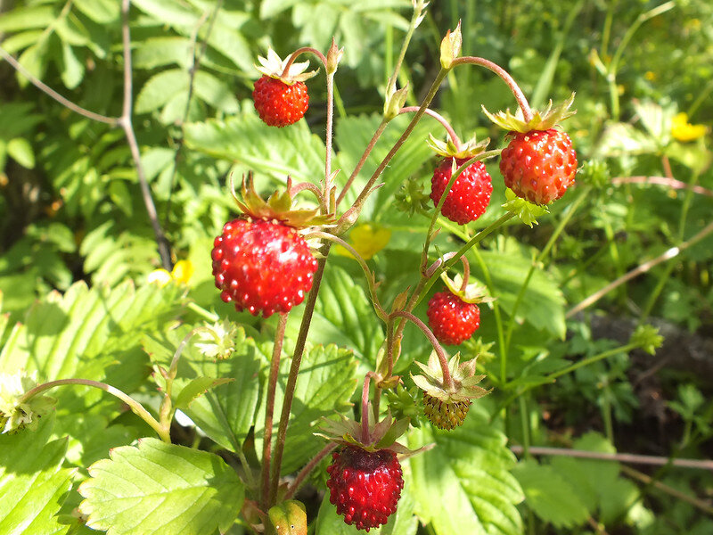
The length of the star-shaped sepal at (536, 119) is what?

Measured end to end, the star-shaped sepal at (536, 119) is approximately 1.1 centimetres.

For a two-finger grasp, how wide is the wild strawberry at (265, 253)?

Measured across, the wild strawberry at (265, 253) comes to 1.2 centimetres.

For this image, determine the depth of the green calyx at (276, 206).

The green calyx at (276, 206) sits 8.7 centimetres from the camera.

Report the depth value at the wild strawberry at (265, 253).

By my estimate, the wild strawberry at (265, 253) is 8.5 centimetres from the camera.

